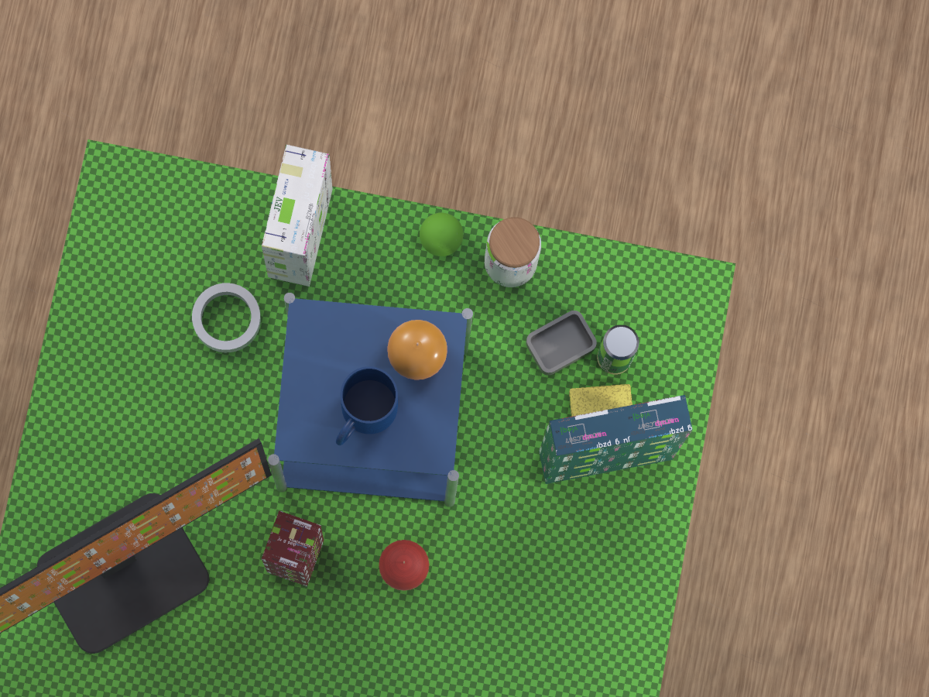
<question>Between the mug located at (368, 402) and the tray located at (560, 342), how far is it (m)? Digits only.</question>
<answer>0.4</answer>
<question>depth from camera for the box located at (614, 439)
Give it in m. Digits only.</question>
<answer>4.0</answer>
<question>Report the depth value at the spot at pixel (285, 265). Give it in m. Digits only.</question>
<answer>4.2</answer>
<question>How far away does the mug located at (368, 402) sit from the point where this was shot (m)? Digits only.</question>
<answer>4.0</answer>
